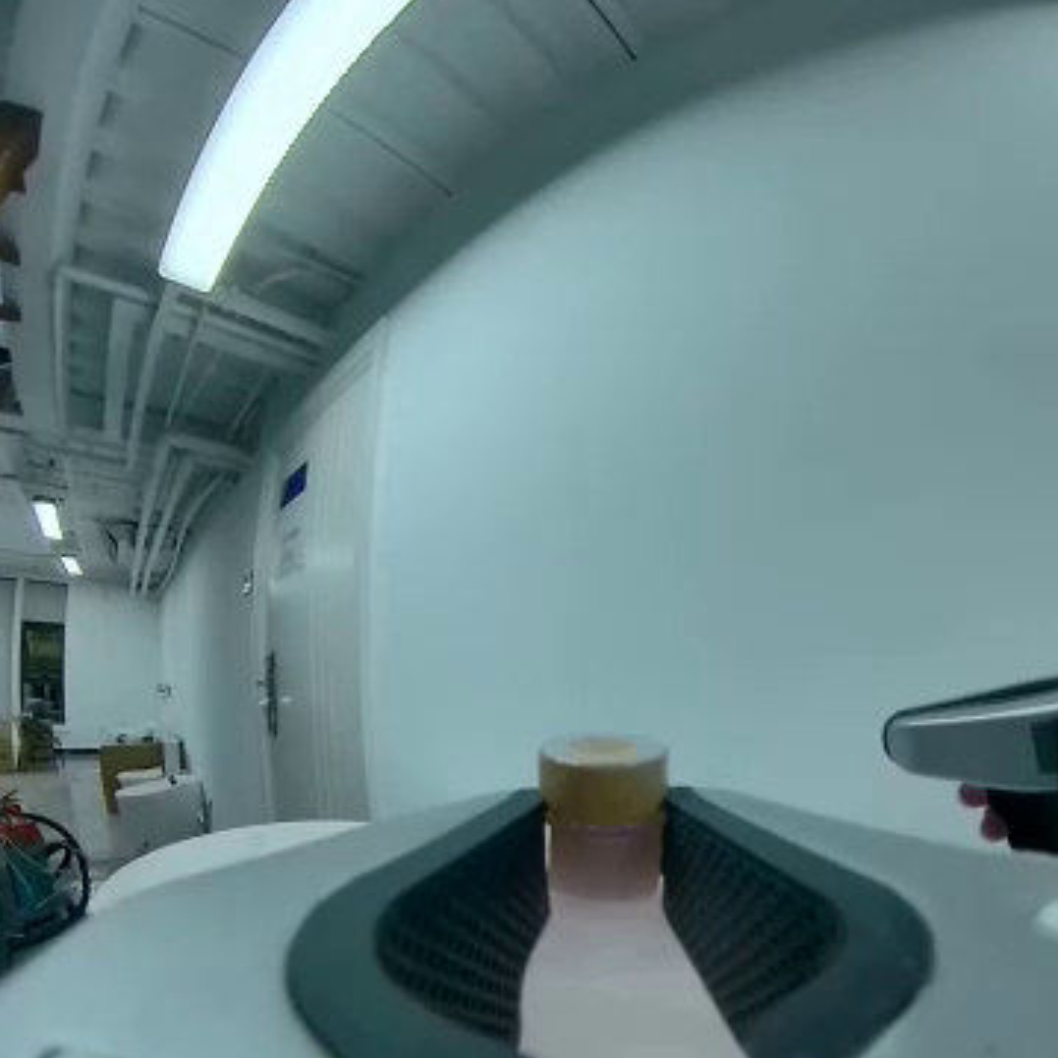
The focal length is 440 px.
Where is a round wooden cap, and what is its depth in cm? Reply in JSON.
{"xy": [599, 782], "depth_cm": 9.1}
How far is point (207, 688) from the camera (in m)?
2.238
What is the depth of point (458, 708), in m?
0.807
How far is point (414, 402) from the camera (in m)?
1.013
